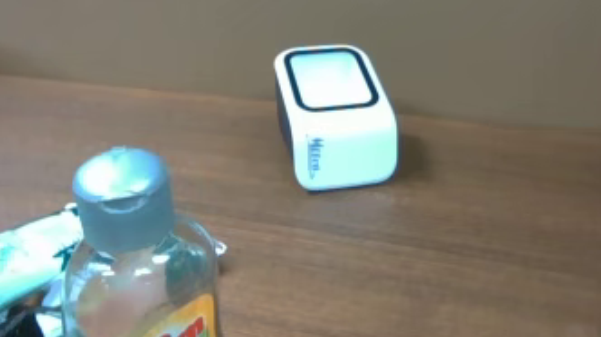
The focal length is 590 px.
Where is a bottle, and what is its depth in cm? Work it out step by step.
Pixel: (142, 325)
Edge pixels: (65, 314), (216, 297)
Apparent size = √((216 − 65)² + (314 − 297)²) = 152 px
True size ≈ 5.2 cm
Depth = focal length × true size ÷ apparent size = 590 × 5.2 ÷ 152 = 20.2 cm
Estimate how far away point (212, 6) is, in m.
0.639
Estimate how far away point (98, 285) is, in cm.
19.8
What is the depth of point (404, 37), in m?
0.603
